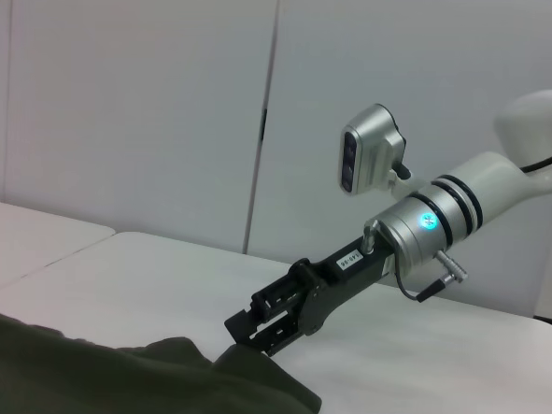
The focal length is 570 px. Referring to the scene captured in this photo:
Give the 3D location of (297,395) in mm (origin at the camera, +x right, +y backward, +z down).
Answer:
(16, -420, 139)

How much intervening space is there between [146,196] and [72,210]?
0.381 ft

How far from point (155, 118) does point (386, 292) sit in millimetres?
380

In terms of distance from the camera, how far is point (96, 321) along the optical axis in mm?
517

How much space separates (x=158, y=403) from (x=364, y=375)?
0.622 feet

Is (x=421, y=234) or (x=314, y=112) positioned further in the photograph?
(x=314, y=112)

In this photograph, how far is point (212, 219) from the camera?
0.784 meters

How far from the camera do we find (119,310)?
54.5 centimetres

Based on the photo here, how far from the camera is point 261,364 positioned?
427 millimetres

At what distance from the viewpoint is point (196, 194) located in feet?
2.559

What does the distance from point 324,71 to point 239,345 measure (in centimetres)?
39.6

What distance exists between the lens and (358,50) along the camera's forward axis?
27.61 inches

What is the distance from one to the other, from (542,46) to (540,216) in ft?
0.655

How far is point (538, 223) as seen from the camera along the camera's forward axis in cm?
70.3

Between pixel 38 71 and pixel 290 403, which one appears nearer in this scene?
pixel 290 403

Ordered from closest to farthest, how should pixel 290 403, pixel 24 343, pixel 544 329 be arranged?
pixel 290 403, pixel 24 343, pixel 544 329

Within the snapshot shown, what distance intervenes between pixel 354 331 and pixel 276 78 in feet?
1.095

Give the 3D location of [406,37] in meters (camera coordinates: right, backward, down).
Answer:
(0.156, -0.687, -0.202)

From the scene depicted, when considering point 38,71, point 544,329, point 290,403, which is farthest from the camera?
point 38,71

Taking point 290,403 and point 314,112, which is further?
point 314,112

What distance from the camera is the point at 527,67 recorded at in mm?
669

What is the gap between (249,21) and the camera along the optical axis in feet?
2.354

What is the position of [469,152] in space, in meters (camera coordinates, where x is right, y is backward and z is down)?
(0.235, -0.701, -0.066)
